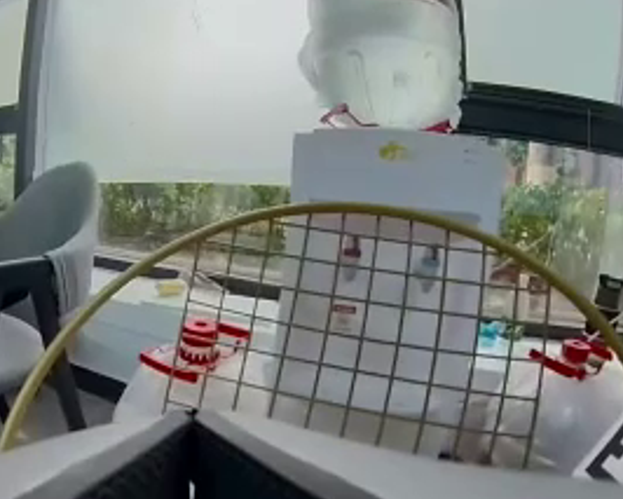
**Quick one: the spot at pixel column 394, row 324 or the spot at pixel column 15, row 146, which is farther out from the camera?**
the spot at pixel column 15, row 146

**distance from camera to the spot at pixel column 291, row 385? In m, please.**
0.550 meters

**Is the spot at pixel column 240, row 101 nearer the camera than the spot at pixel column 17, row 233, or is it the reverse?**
the spot at pixel column 17, row 233

